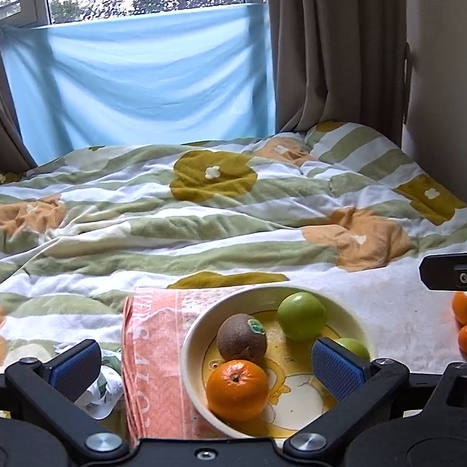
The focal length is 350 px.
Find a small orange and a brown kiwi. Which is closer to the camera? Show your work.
Small orange: pixel (238, 384), depth ≈ 28.6 cm
Brown kiwi: pixel (240, 336), depth ≈ 33.0 cm
Comparison: 28.6 < 33.0
Answer: small orange
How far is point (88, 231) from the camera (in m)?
0.89
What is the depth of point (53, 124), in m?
1.38
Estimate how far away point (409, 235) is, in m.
0.77
